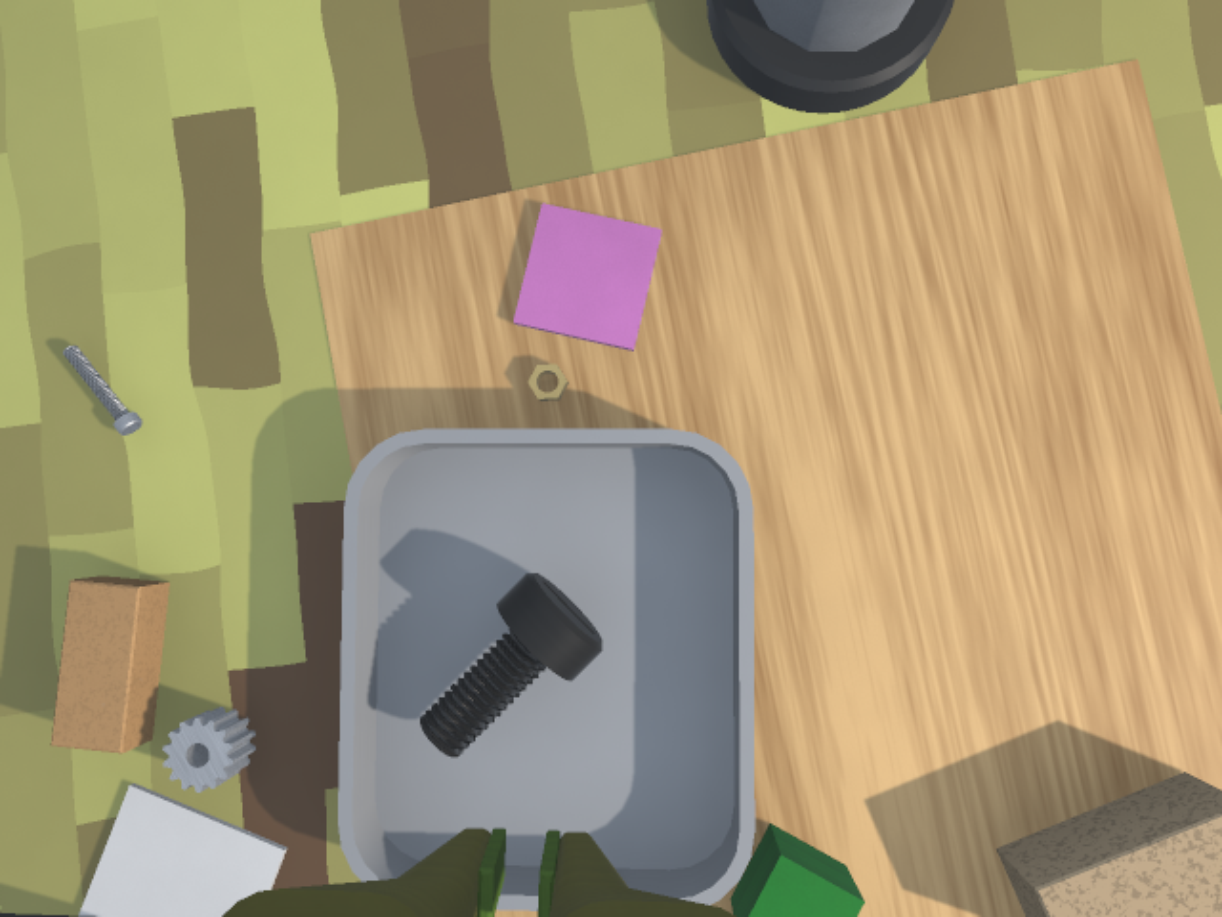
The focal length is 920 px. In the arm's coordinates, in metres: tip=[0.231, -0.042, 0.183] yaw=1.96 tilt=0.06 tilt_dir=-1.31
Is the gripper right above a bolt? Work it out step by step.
Bolt: pixel (514, 661)
Where the gripper would land: (608, 641)
Error right in the picture: about -0.031 m
Error up in the picture: about -0.005 m
Picture right, in the arm's axes = (cos(yaw), sin(yaw)) = (cos(1.96), sin(1.96)) = (-0.379, 0.925)
Picture up, in the arm's axes = (-sin(yaw), cos(yaw)) = (-0.925, -0.379)
Move = error right * picture right + error up * picture up = -0.031 * (-0.379, 0.925) + (-0.005) * (-0.925, -0.379) = (0.016, -0.027) m
Goal = tip + move = (0.231, -0.042) + (0.016, -0.027) = (0.247, -0.069) m
Distance to move = sqrt(0.016^2 + (-0.027)^2) = 0.031 m
Lined up (within 0.02 m)? 0.031 >= 0.02, so no
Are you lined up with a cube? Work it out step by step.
Cube: pixel (795, 881)
Where the gripper would land: (608, 641)
Error right in the picture: about 0.066 m
Error up in the picture: about -0.073 m
Picture right, in the arm's axes = (cos(yaw), sin(yaw)) = (cos(1.96), sin(1.96)) = (-0.379, 0.925)
Picture up, in the arm's axes = (-sin(yaw), cos(yaw)) = (-0.925, -0.379)
Move = error right * picture right + error up * picture up = 0.066 * (-0.379, 0.925) + (-0.073) * (-0.925, -0.379) = (0.043, 0.089) m
Goal = tip + move = (0.231, -0.042) + (0.043, 0.089) = (0.274, 0.047) m
Distance to move = sqrt(0.043^2 + 0.089^2) = 0.099 m
Lined up (within 0.02 m)? 0.099 >= 0.02, so no
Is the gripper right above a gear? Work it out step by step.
Gear: pixel (209, 749)
Where the gripper would land: (608, 641)
Error right in the picture: about -0.142 m
Error up in the picture: about -0.043 m
Picture right, in the arm's axes = (cos(yaw), sin(yaw)) = (cos(1.96), sin(1.96)) = (-0.379, 0.925)
Picture up, in the arm's axes = (-sin(yaw), cos(yaw)) = (-0.925, -0.379)
Move = error right * picture right + error up * picture up = -0.142 * (-0.379, 0.925) + (-0.043) * (-0.925, -0.379) = (0.094, -0.115) m
Goal = tip + move = (0.231, -0.042) + (0.094, -0.115) = (0.325, -0.157) m
Distance to move = sqrt(0.094^2 + (-0.115)^2) = 0.149 m
Lined up (within 0.02 m)? 0.149 >= 0.02, so no
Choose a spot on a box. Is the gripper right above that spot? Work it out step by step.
Box: pixel (109, 663)
Where the gripper would land: (608, 641)
Error right in the picture: about -0.180 m
Error up in the picture: about -0.014 m
Picture right, in the arm's axes = (cos(yaw), sin(yaw)) = (cos(1.96), sin(1.96)) = (-0.379, 0.925)
Picture up, in the arm's axes = (-sin(yaw), cos(yaw)) = (-0.925, -0.379)
Move = error right * picture right + error up * picture up = -0.180 * (-0.379, 0.925) + (-0.014) * (-0.925, -0.379) = (0.081, -0.161) m
Goal = tip + move = (0.231, -0.042) + (0.081, -0.161) = (0.312, -0.203) m
Distance to move = sqrt(0.081^2 + (-0.161)^2) = 0.180 m
Lined up (within 0.02 m)? 0.180 >= 0.02, so no
